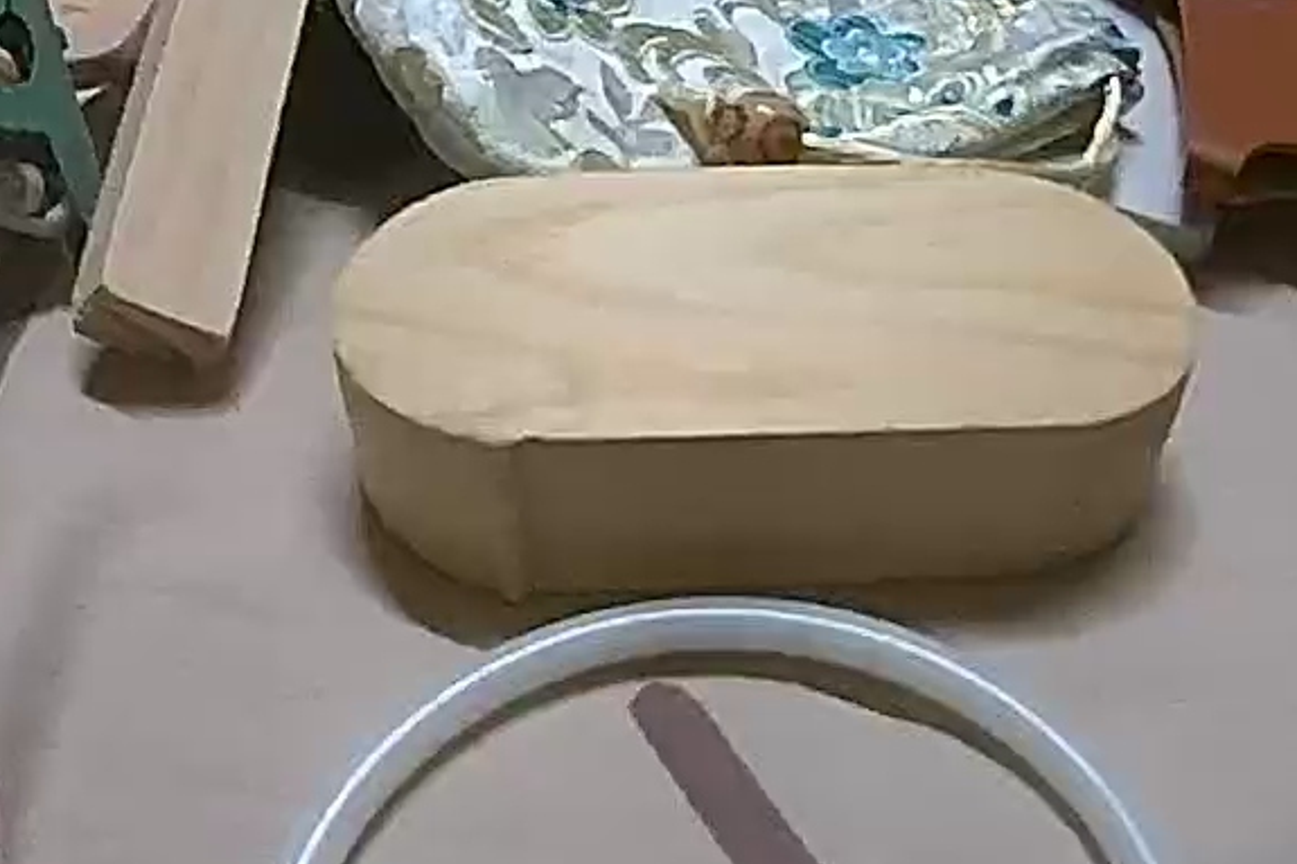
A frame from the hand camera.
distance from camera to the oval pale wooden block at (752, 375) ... 13.0 cm
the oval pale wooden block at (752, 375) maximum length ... 8.4 cm
